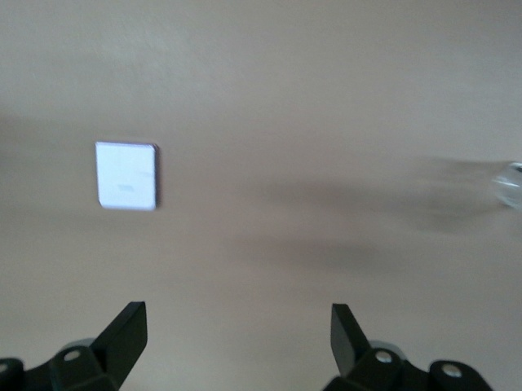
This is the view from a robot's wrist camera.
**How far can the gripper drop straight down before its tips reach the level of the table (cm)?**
around 27.7 cm

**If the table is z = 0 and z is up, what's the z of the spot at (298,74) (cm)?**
around 0.0 cm

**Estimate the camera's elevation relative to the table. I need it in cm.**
around 42.1 cm

